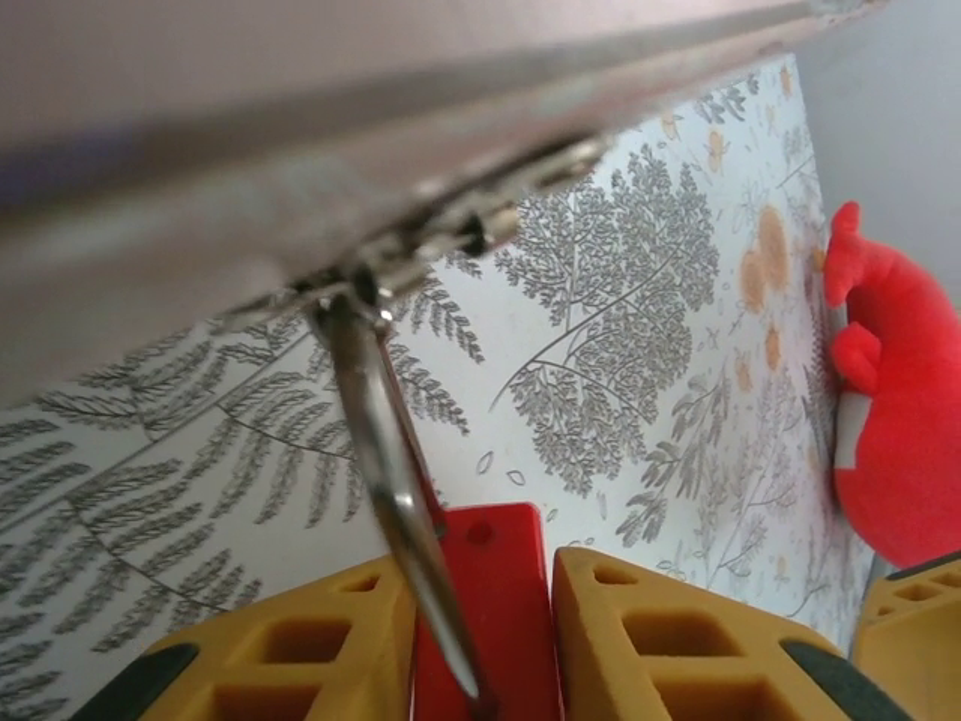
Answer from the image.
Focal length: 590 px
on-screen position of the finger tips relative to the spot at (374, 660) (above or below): above
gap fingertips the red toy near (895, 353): 35.3 cm
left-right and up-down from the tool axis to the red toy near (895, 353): right: 24.3 cm and down: 7.2 cm
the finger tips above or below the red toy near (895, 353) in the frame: below
